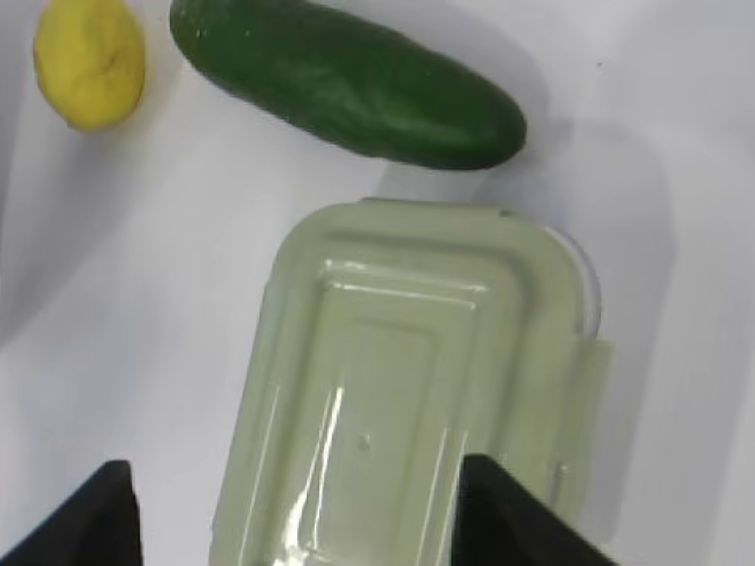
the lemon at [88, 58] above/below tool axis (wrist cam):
Up 1.9 inches.
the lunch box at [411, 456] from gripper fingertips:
4.0 inches.
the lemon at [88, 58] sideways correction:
Left 3.3 inches.
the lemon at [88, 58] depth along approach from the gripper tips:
10.8 inches.
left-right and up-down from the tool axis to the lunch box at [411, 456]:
Right 1.4 inches, then down 1.7 inches.
